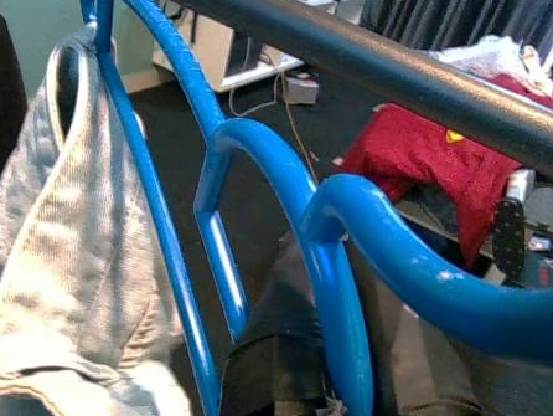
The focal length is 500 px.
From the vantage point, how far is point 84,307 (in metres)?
0.214

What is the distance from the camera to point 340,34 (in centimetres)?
14.7

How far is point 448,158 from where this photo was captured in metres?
1.200

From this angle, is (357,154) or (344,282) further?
(357,154)

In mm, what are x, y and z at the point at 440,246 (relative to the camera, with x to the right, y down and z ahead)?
(453, 106, 1373)

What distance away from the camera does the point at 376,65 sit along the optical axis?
146 millimetres

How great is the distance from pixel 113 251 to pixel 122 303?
24 mm

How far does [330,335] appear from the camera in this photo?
0.215 ft

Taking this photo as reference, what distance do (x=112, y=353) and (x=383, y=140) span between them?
109.1 cm

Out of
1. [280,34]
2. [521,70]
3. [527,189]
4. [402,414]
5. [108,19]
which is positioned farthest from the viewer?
[521,70]

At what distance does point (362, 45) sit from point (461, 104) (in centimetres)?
3.4

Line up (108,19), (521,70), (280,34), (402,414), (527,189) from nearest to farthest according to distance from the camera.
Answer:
(402,414), (280,34), (108,19), (527,189), (521,70)

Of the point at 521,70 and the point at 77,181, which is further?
the point at 521,70

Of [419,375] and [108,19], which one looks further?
[108,19]

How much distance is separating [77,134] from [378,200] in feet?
0.555

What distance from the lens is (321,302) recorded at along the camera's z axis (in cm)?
6.7

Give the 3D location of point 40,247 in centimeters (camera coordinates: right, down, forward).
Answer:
(-9.4, 1.6, 20.0)

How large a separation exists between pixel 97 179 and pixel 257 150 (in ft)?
0.450

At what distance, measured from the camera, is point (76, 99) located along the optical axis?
20.6 cm

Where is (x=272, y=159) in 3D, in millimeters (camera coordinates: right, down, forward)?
(-1, -8, 86)

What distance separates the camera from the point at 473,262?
1.182m

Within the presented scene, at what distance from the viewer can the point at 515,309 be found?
2.44 inches

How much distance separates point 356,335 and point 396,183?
1.184 m
